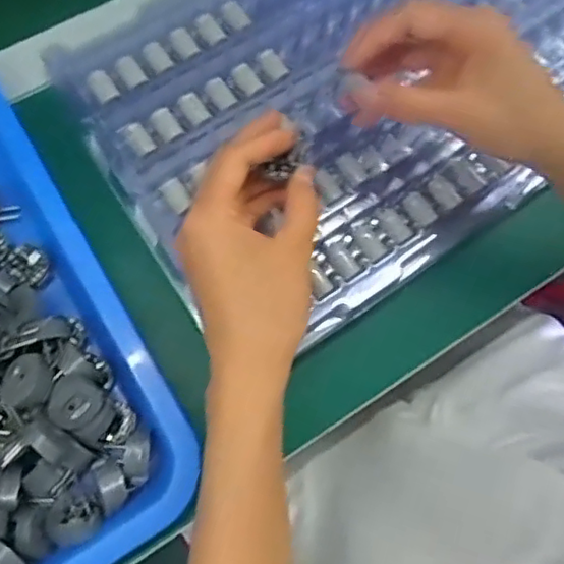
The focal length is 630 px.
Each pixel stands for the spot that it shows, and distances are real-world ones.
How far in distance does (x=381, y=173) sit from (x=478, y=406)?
0.20m

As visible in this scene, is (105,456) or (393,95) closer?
(393,95)

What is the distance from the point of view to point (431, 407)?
481 millimetres

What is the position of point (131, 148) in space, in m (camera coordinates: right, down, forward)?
(-0.091, -0.081, 0.373)

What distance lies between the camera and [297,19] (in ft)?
1.35

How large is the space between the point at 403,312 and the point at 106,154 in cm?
21.3

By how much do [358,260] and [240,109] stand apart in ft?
0.39

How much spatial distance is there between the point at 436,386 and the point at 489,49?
10.49 inches

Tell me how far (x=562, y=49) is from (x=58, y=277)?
1.202 ft

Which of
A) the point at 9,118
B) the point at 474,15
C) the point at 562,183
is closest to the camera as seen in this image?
the point at 474,15

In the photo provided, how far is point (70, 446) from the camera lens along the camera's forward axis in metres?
0.35

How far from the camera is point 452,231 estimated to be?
1.299ft

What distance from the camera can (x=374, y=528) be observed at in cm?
37.8

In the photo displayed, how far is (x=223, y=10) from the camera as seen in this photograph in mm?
401

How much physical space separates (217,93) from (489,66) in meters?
0.16

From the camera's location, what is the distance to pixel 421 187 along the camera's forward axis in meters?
0.39

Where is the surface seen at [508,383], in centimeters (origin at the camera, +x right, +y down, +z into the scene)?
(17.3, 7.6, 50.9)

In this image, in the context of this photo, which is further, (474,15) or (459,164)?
(459,164)

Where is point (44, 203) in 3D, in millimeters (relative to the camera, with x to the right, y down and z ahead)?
(-145, -48, 375)

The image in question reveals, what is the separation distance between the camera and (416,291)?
0.41 m

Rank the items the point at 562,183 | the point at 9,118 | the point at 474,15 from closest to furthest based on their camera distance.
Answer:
the point at 474,15 → the point at 562,183 → the point at 9,118

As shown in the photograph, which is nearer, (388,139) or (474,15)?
(474,15)

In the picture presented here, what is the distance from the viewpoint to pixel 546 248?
438mm
